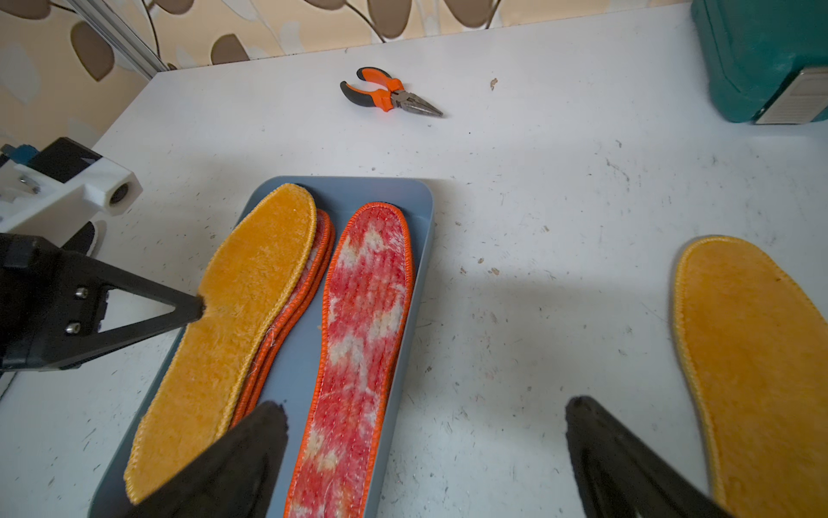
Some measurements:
Q: What would it take, sideways and vertically, for the arm to point at the green tool case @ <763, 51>?
A: Right by 24.9 cm / up by 11.7 cm.
Q: my fingertips and the red-speckled insole @ <369, 286>: how far apart?
A: 14.7 cm.
Q: Quick one: depth of the green tool case?
A: 21.1 cm.
